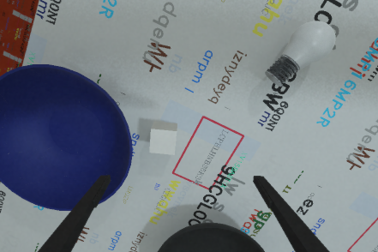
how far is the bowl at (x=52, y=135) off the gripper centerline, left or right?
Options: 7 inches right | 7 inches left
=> 7 inches left
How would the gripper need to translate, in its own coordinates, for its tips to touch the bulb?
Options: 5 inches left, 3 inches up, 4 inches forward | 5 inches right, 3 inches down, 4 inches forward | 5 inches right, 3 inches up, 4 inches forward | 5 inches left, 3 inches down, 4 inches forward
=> 5 inches right, 3 inches up, 4 inches forward
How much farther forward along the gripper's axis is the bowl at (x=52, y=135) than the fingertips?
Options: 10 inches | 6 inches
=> 6 inches
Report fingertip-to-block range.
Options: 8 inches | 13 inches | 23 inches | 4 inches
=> 4 inches
